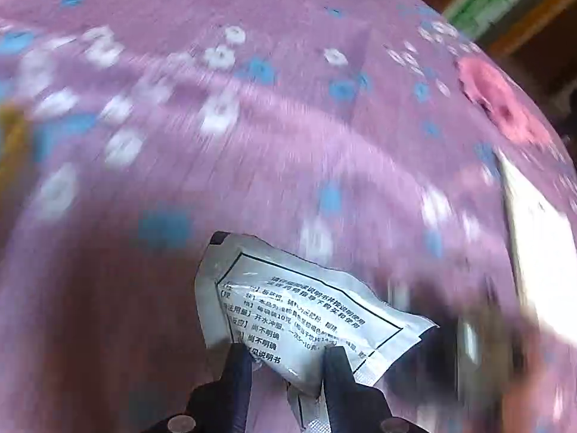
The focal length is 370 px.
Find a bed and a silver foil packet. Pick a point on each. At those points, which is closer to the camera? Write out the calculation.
Bed: pixel (232, 134), depth: about 21.0 cm
Silver foil packet: pixel (297, 307), depth: about 12.7 cm
Comparison: 12.7 < 21.0
Closer: silver foil packet
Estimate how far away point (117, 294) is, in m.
0.152
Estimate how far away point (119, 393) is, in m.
0.138
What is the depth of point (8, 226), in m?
0.136
